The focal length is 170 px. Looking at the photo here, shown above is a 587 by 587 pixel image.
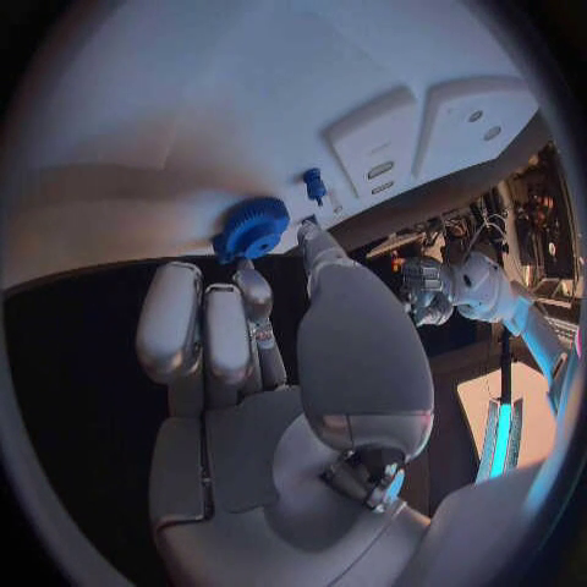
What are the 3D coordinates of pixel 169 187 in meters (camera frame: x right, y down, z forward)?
(-0.066, -0.046, 0.068)

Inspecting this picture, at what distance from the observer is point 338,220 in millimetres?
230

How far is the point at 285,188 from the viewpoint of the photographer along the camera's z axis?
0.12 m

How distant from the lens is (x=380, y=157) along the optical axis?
91mm

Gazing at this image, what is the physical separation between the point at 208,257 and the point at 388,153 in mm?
200

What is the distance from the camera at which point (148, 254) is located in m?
0.12

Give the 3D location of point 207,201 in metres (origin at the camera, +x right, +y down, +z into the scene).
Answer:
(-0.055, -0.050, 0.096)

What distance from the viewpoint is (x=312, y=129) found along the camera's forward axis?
0.228 ft

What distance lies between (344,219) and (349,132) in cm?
17.3

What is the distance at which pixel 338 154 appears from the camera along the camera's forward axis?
0.09 meters

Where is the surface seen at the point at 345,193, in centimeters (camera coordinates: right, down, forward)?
(5.9, -8.3, 15.4)

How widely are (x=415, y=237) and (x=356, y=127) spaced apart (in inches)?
60.52

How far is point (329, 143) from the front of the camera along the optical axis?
0.08 meters

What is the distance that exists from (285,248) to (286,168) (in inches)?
7.60

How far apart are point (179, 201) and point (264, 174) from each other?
0.06 meters

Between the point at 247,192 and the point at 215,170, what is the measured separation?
0.03 m

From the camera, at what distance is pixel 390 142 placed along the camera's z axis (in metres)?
0.08

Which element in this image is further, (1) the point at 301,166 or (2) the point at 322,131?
(1) the point at 301,166

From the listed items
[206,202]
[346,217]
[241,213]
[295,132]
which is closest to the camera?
[295,132]

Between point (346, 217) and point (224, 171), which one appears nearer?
point (224, 171)

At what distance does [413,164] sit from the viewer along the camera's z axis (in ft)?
0.35

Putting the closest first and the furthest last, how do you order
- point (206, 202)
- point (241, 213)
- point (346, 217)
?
point (206, 202), point (241, 213), point (346, 217)

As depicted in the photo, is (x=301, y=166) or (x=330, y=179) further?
(x=330, y=179)
